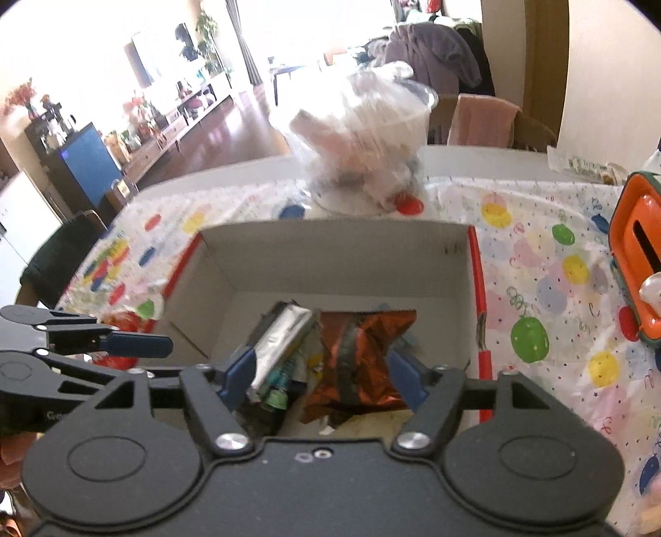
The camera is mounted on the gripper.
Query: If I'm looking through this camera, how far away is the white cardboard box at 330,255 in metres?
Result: 0.308
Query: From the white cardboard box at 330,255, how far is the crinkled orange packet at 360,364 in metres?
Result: 0.131
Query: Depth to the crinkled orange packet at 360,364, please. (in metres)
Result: 0.210
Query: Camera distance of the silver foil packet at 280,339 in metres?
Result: 0.279
